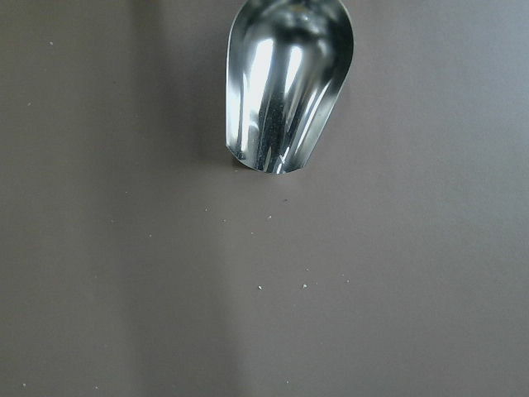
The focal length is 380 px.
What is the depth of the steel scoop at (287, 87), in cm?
30.1
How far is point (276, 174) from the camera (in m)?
0.335
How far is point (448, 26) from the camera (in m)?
0.331
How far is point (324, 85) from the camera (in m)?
0.303
